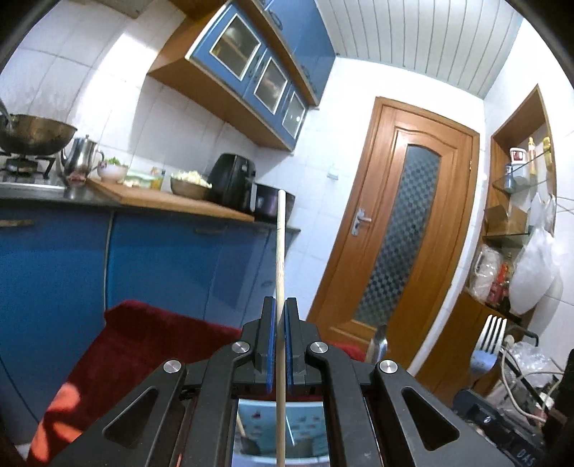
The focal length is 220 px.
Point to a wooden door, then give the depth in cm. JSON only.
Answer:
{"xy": [402, 244], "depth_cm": 129.6}

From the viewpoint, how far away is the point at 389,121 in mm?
1273

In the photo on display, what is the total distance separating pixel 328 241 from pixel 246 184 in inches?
26.93

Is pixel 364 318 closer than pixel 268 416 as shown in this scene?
No

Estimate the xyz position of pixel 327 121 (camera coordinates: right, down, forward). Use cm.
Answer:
(33.6, -92.0, 144.2)

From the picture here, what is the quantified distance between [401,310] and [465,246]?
2.055ft

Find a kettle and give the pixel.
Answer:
(81,158)

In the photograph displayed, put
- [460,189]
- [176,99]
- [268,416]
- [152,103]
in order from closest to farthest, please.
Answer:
[268,416], [152,103], [176,99], [460,189]

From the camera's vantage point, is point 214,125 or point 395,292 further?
point 395,292

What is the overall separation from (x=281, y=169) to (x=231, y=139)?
43.2cm

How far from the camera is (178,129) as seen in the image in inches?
37.38

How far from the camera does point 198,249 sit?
28.62 inches

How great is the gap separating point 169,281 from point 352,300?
117.5 cm

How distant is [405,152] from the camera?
1.251 meters

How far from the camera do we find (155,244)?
0.546 meters

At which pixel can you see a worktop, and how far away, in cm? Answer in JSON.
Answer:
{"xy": [172, 205], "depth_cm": 53.0}

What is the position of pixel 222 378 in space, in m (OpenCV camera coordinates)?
(-0.020, 0.044, 0.062)

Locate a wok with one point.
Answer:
(34,135)

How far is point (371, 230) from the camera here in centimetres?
136.4

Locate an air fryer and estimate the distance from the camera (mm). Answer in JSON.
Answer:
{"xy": [231, 187], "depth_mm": 1069}

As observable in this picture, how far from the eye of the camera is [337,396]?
55 mm

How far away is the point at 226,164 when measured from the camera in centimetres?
107.0

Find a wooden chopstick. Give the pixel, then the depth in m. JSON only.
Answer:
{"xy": [281, 252], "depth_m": 0.136}
